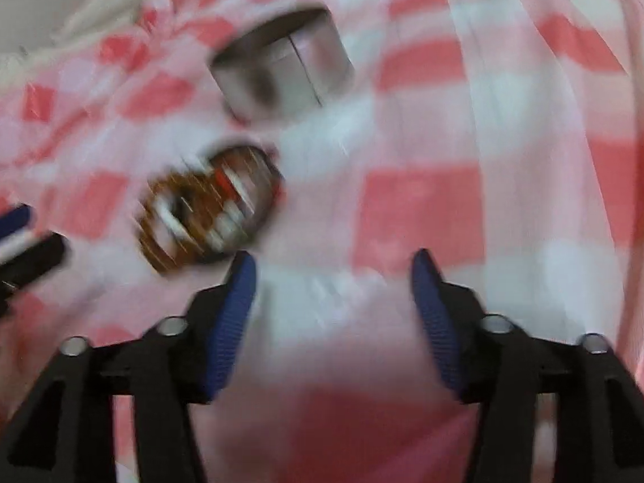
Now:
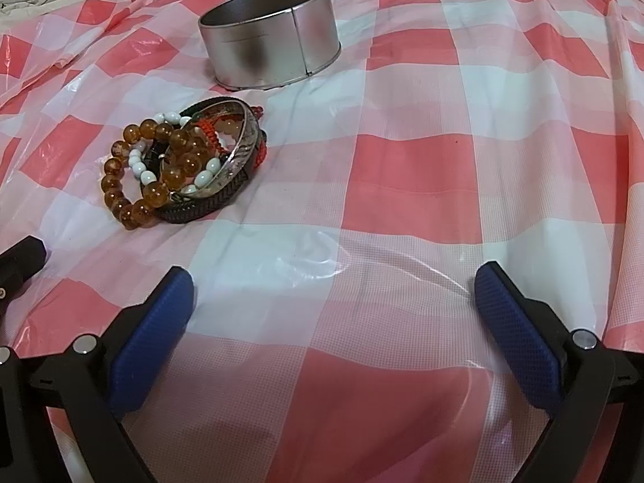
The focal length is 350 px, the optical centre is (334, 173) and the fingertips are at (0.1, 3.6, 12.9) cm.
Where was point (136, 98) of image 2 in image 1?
[159, 143]
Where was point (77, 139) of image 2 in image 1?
[109, 191]
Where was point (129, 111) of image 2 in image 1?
[154, 159]
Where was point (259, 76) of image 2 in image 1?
[273, 109]
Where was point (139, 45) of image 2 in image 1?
[158, 84]
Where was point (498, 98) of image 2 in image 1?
[508, 112]
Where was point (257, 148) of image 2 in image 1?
[273, 192]
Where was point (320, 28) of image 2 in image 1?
[325, 54]
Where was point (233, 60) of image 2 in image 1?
[245, 96]
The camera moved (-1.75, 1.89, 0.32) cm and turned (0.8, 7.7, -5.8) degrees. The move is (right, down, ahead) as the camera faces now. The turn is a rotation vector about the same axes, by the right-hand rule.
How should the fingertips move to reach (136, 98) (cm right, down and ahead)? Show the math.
Match in image 1: (159, 143)
Lens distortion: too large to triangulate
Depth by eye ≈ 21.3 cm
Right of the camera ≈ -13.9 cm
Down from the camera ≈ -5.3 cm
From the fingertips = (right, down, depth) − fingertips = (-13.9, -5.3, 21.3) − (0.1, 3.6, 12.9) = (-14.0, -8.9, 8.4) cm
Would the fingertips close on that exact spot? no
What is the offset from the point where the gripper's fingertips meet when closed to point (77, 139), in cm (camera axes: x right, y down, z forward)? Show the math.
Match in image 1: (109, 191)
Lens distortion: too large to triangulate
Depth by eye ≈ 18.6 cm
Right of the camera ≈ -17.1 cm
Down from the camera ≈ -2.3 cm
From the fingertips = (right, down, depth) − fingertips = (-17.1, -2.3, 18.6) − (0.1, 3.6, 12.9) = (-17.2, -5.9, 5.7) cm
Would the fingertips close on that exact spot? no
